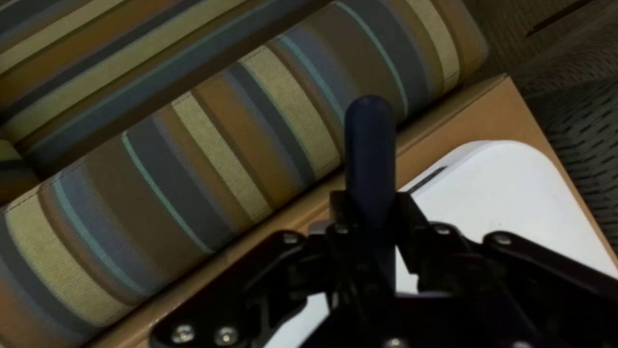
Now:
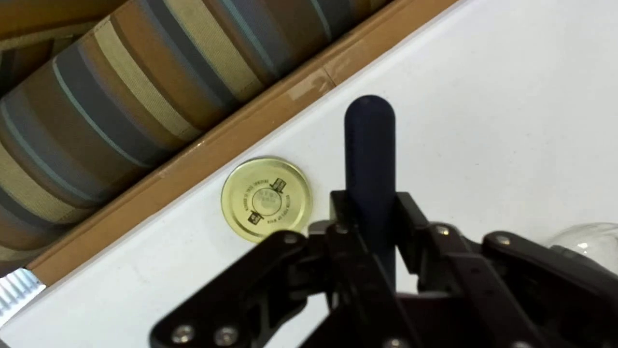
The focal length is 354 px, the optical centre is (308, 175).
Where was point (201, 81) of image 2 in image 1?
[42, 315]
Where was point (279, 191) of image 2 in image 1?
out of view
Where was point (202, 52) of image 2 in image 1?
[45, 284]
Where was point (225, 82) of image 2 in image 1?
[74, 312]
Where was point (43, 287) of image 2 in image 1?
out of view
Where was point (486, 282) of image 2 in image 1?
on the gripper
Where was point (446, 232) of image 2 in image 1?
on the gripper
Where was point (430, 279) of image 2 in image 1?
on the gripper
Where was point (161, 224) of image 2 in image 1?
out of view
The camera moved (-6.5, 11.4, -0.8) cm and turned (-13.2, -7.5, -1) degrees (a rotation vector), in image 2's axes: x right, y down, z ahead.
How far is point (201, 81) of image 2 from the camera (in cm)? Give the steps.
Match in image 1: (42, 315)
Lens distortion: small
With the camera's turn undone = (42, 315) rotated by (13.2, 7.5, 1) degrees = (119, 216)
Disparity in y = 216 - 81 = 135 px
Pixels from centre = 216 - 175 = 41 px
Depth = (focal length · move down - pixels from centre · move ahead) / disparity = (354 · 11.4 - 41 · (-0.8)) / 135 = (4035.6 - (-32.8)) / 135 = 4068.4 / 135 = 30.1 cm
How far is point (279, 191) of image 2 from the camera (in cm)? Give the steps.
Match in image 1: out of view, so can't triangulate
Depth ≈ 26.0 cm
